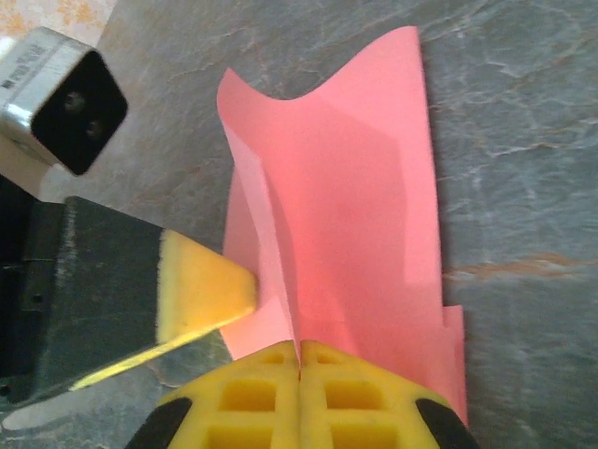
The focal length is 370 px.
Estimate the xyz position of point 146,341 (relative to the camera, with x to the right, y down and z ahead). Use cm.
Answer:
(-4.6, 3.5, 10.6)

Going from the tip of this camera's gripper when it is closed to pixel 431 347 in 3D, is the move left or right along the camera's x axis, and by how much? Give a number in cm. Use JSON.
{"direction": "right", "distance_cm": 3.3}

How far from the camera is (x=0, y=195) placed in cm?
11.2

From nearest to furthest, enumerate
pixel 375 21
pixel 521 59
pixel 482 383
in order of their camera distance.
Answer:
1. pixel 482 383
2. pixel 521 59
3. pixel 375 21

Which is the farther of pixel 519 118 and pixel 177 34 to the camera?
pixel 177 34

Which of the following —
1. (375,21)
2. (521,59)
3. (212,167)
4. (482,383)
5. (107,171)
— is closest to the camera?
(482,383)

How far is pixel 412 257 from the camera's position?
10.6cm

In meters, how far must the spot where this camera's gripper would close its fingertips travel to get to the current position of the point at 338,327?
0.022

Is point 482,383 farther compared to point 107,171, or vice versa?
point 107,171

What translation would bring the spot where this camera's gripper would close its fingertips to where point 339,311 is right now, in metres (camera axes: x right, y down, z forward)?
(0.011, -0.007, 0.021)

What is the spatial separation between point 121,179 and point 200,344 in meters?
0.173

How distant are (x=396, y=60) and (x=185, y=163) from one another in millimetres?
135

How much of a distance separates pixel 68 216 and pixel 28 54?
6.4 centimetres

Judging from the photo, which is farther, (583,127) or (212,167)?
(212,167)

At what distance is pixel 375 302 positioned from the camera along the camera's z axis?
109 mm

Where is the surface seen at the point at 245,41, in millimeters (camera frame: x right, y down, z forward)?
(-35, -108, 219)

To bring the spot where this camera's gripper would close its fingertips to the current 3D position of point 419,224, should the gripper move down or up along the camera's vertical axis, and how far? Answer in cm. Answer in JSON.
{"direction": "up", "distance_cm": 3.4}

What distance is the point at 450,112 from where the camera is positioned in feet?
0.373

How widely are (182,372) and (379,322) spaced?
0.094 metres

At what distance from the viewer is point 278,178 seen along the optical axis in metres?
0.149

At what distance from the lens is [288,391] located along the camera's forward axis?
67 mm

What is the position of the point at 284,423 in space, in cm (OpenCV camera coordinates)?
(-0.3, 3.2, 5.7)

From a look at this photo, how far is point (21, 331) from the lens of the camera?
0.111 meters

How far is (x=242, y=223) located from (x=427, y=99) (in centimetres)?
8.9

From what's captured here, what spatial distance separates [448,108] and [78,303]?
0.128m

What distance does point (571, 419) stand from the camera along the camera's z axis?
0.073 m

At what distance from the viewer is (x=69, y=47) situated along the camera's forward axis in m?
0.133
